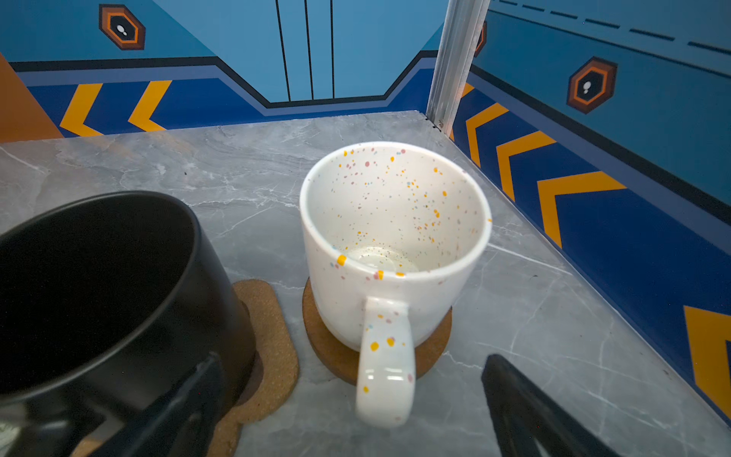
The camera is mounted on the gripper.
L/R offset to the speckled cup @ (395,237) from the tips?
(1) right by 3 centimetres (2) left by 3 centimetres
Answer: (1)
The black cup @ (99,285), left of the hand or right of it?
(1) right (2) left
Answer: (2)
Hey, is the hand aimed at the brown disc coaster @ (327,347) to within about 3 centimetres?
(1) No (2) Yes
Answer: (1)
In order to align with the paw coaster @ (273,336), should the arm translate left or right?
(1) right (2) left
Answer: (2)
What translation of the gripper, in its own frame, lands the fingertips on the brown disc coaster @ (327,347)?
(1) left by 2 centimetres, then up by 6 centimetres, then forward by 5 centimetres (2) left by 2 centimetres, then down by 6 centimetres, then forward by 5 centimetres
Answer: (2)
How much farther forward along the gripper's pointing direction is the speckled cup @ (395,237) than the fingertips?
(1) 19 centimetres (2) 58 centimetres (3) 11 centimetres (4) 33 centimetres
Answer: (3)
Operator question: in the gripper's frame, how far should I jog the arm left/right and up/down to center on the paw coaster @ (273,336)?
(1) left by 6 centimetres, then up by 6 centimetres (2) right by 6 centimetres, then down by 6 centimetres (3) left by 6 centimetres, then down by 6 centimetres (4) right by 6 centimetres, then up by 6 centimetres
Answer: (3)
